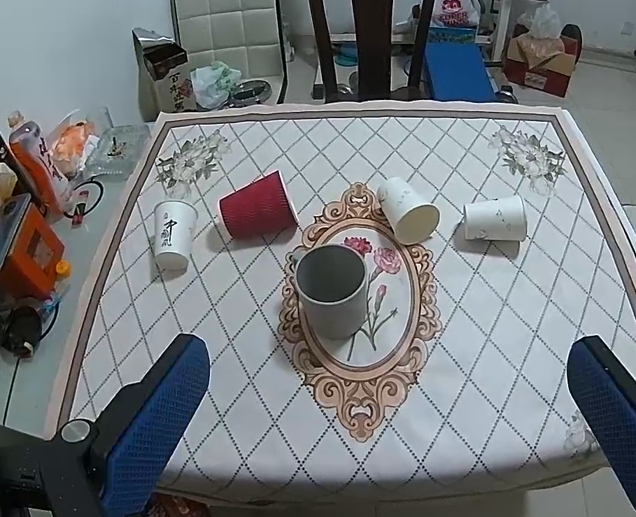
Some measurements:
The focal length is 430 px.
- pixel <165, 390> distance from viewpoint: 0.10 m
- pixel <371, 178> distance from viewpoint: 0.72 m
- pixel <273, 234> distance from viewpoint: 0.67 m
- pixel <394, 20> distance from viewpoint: 2.19 m
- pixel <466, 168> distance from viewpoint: 0.71 m
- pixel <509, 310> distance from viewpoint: 0.54 m
